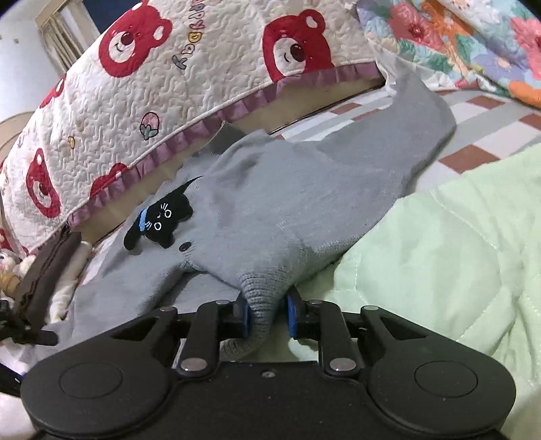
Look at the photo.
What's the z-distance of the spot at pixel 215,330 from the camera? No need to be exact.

It's 7 centimeters away.

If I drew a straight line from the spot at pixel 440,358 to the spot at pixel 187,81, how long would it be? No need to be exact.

71 centimeters

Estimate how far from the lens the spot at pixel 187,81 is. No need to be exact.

Somewhere near 55 centimeters.

